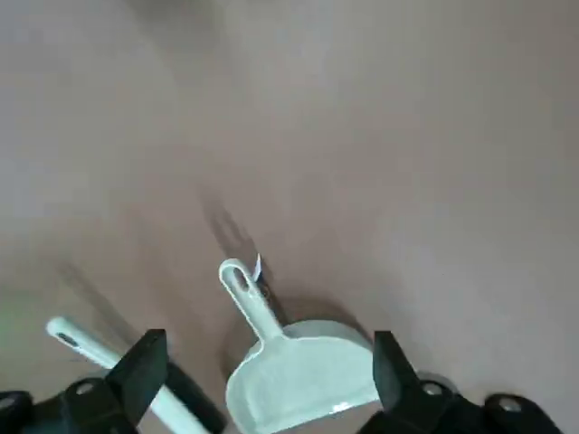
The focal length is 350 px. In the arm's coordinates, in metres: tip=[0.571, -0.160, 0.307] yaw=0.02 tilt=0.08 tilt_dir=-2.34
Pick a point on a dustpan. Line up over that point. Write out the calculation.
Dustpan: pixel (306, 372)
Spot straight below the gripper: (301, 217)
Offset right in the image: about 0.005 m
Offset up in the image: about -0.226 m
Image right, in the arm's axes = (cos(yaw), sin(yaw)) = (cos(0.02), sin(0.02)) = (1.000, 0.020)
Image up, in the arm's axes = (-sin(yaw), cos(yaw)) = (-0.020, 1.000)
Move = offset right * image right + offset up * image up = 0.005 * (1.000, 0.020) + (-0.226) * (-0.020, 1.000) = (0.010, -0.226) m
New position = tip + move = (0.571, -0.160) + (0.010, -0.226) = (0.581, -0.386) m
Length of the move = sqrt(0.010^2 + (-0.226)^2) = 0.226 m
Lined up already (within 0.02 m)? 0.226 >= 0.02, so no
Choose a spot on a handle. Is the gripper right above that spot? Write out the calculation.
Handle: pixel (236, 278)
Spot straight below the gripper: (301, 217)
Offset right in the image: about -0.074 m
Offset up in the image: about -0.060 m
Image right, in the arm's axes = (cos(yaw), sin(yaw)) = (cos(0.02), sin(0.02)) = (1.000, 0.020)
Image up, in the arm's axes = (-sin(yaw), cos(yaw)) = (-0.020, 1.000)
Move = offset right * image right + offset up * image up = -0.074 * (1.000, 0.020) + (-0.060) * (-0.020, 1.000) = (-0.073, -0.061) m
New position = tip + move = (0.571, -0.160) + (-0.073, -0.061) = (0.498, -0.221) m
Length of the move = sqrt((-0.073)^2 + (-0.061)^2) = 0.095 m
Lined up (within 0.02 m)? 0.095 >= 0.02, so no
